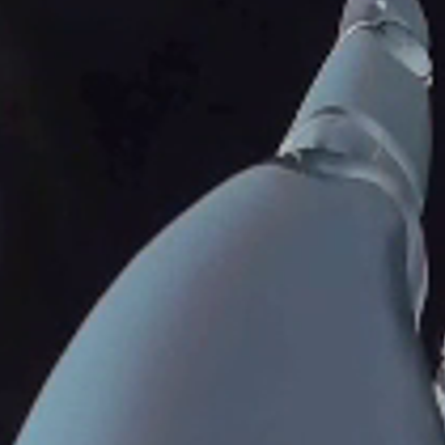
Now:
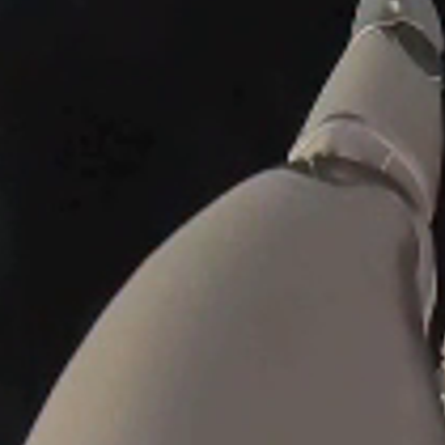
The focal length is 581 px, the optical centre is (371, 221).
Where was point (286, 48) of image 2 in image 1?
out of view
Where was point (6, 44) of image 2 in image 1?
out of view
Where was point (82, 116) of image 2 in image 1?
[106, 45]
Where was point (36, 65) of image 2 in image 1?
out of view
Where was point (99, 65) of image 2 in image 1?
out of view
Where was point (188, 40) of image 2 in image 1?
out of view
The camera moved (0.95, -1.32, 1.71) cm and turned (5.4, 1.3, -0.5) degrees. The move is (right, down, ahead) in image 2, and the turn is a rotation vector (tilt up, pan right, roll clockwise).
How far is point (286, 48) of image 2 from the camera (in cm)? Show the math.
Same point in image 1: out of view, so can't triangulate
Estimated depth ≈ 60.0 cm
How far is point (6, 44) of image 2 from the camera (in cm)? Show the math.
Same point in image 1: out of view, so can't triangulate
Estimated depth ≈ 70.8 cm
